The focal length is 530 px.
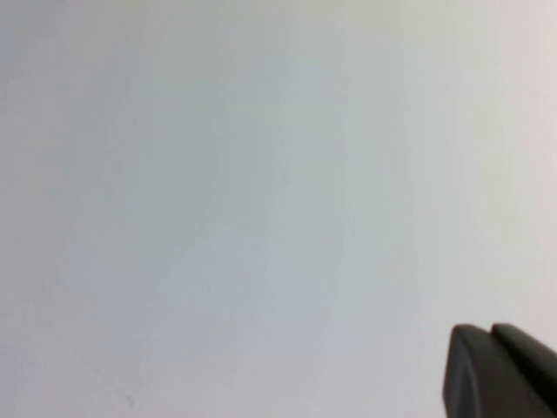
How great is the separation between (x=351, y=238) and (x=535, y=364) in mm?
488

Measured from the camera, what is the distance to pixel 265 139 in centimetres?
57.4

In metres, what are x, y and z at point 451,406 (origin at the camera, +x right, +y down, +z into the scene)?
(0.037, 0.040, 0.114)

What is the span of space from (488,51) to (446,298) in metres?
0.27

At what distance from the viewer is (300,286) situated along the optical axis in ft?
1.92

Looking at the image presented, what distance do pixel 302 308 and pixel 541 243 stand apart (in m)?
0.27

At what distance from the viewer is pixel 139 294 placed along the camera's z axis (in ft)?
1.91

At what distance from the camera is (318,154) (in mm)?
576

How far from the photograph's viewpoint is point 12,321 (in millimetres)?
582

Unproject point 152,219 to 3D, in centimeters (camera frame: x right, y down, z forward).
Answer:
(-13.6, -0.1, 57.8)

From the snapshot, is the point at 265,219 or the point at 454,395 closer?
the point at 454,395

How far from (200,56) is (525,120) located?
0.36 metres

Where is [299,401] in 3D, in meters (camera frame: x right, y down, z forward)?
(0.026, 0.203, 0.595)

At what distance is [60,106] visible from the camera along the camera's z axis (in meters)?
0.57

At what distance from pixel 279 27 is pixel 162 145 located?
0.18 m

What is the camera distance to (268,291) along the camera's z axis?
58.5 cm

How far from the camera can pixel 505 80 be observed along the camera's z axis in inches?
22.54

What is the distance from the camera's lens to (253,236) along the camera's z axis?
0.58 metres

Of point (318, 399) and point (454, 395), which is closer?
point (454, 395)

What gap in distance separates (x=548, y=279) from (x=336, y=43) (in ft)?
1.14
